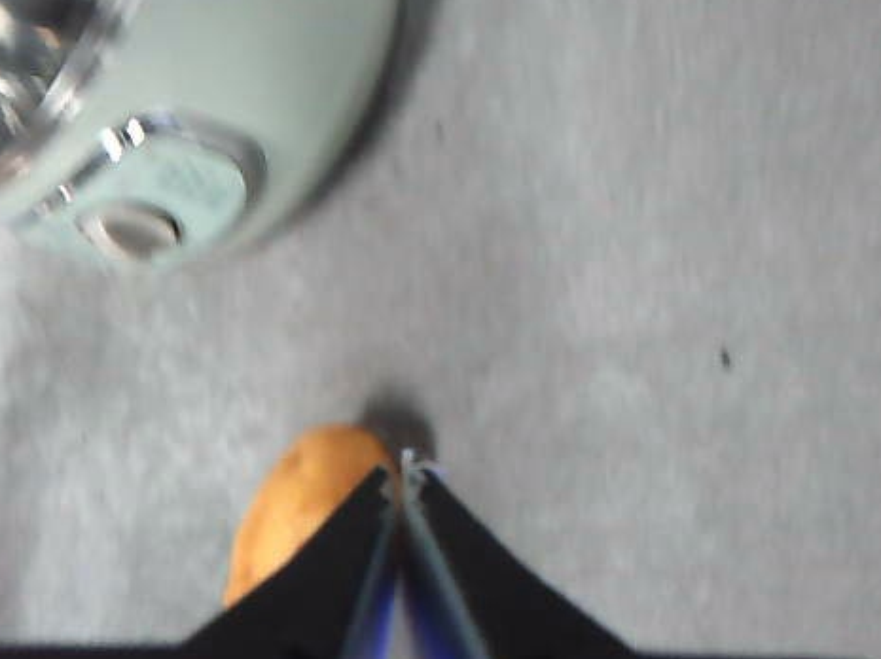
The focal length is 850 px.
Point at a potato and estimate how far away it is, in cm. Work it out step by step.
Pixel: (296, 502)
Edge pixels: (230, 557), (370, 430)
Span in pixels = √((370 − 230)² + (557 − 430)²) = 189 px
Physical span ≈ 7.7 cm
Distance = focal length × physical span ÷ span in pixels = 850 × 7.7 ÷ 189 = 34.6 cm
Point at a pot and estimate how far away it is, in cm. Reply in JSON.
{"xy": [169, 57], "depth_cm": 31.6}
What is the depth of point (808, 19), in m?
0.278
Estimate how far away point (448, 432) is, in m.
0.347
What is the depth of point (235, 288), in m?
0.452
